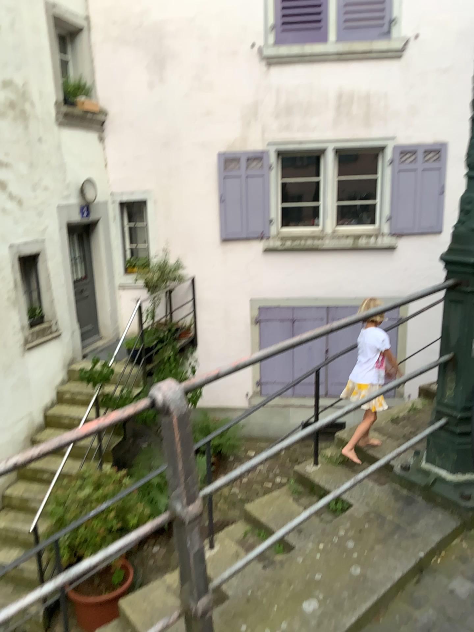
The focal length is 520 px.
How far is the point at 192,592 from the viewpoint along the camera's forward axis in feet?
4.69

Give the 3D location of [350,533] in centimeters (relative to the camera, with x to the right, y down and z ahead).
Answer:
(46, 89, 213)

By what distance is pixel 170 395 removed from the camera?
4.15 feet

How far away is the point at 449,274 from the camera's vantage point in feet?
6.92

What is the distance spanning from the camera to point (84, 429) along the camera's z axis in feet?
4.12

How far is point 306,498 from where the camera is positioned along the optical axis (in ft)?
13.3

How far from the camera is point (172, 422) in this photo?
127 cm

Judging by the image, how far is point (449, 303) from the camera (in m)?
2.13

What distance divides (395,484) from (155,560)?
2.26m

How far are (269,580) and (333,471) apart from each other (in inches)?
96.5

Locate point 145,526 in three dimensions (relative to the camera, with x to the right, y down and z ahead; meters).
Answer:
(-0.27, 0.61, 1.51)

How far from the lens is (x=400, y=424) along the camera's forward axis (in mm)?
4590

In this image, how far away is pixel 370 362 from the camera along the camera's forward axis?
13.6 feet

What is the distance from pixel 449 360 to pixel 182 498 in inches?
53.5

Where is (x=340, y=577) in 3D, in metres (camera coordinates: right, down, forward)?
(0.38, 0.96, 1.91)
